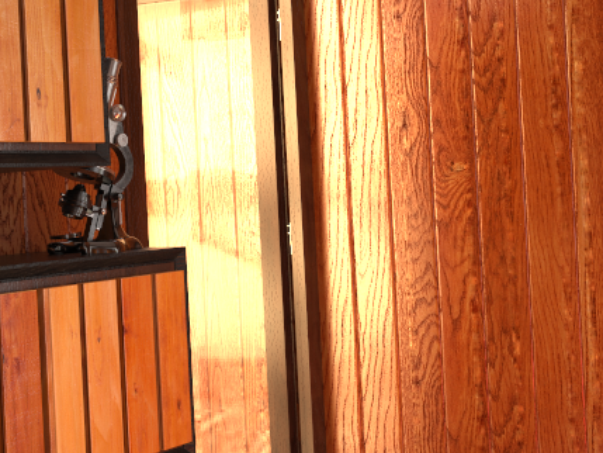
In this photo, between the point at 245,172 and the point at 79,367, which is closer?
the point at 79,367

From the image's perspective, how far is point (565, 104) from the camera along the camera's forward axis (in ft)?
9.42

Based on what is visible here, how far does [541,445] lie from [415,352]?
0.38 m

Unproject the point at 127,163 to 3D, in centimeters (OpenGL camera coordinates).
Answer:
(-32, 12, -229)

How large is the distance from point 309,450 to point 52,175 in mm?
1150

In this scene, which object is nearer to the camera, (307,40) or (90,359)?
(90,359)

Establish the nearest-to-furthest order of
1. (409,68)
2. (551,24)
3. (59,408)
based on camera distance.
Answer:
1. (59,408)
2. (551,24)
3. (409,68)

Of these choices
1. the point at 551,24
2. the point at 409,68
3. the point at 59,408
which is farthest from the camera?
the point at 409,68

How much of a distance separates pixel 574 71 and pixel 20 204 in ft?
4.26

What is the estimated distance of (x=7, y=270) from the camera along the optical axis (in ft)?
6.30

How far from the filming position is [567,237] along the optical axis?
2.89 meters

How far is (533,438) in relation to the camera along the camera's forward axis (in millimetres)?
2957

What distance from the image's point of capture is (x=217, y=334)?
3322 millimetres

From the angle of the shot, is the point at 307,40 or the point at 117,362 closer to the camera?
the point at 117,362

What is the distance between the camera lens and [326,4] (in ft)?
10.5

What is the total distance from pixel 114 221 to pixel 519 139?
43.5 inches

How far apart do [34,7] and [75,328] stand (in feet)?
1.70

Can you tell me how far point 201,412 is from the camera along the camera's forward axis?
335cm

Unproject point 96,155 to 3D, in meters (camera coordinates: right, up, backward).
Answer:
(-0.35, 0.12, -2.11)

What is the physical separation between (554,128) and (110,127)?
1.12 metres

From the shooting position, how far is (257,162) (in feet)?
10.6

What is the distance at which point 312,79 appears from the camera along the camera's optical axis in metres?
3.23

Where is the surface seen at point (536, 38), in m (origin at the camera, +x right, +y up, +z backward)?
(0.55, 0.44, -2.90)
